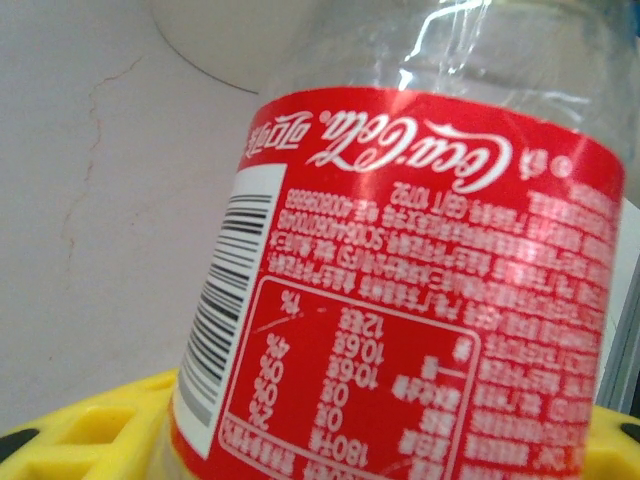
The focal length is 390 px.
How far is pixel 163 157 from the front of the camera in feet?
0.998

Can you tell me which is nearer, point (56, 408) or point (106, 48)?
point (56, 408)

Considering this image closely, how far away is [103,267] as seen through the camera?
0.804ft

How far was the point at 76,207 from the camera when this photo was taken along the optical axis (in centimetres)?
25.9

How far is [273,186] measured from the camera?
0.060m

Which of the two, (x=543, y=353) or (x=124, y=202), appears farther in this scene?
(x=124, y=202)

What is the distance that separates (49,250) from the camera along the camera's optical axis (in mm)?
240

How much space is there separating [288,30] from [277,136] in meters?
0.301

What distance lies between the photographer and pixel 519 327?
51 mm

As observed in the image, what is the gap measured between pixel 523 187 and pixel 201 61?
370 mm

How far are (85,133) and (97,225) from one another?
83 millimetres

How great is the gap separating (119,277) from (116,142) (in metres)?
0.114

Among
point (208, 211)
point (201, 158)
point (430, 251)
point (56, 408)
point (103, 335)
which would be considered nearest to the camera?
point (430, 251)

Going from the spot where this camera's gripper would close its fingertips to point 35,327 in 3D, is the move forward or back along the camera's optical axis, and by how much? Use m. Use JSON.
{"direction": "forward", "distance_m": 0.122}

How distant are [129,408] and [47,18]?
40.3 cm

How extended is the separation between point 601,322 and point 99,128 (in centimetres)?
33.4

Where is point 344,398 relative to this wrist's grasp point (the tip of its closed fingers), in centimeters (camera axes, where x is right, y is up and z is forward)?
(0.1, 1.5, -4.4)

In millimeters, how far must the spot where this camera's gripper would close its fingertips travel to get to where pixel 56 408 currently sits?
182

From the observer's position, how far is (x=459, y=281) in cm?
5.1

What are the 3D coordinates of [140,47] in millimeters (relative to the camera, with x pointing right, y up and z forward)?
(-166, 177, 359)

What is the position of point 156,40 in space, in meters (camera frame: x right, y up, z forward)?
(-0.156, 0.189, 0.371)

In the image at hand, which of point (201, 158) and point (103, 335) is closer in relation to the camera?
point (103, 335)

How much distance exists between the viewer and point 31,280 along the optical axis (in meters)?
0.228

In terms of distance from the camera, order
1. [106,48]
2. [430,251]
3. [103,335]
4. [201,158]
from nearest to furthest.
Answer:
[430,251] < [103,335] < [201,158] < [106,48]

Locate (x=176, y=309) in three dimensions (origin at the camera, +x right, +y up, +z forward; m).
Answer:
(-0.091, -0.044, 0.247)

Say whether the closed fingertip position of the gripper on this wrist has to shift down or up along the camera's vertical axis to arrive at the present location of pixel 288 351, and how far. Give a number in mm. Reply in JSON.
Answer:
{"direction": "up", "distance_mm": 20}

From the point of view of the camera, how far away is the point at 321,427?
1.96 inches
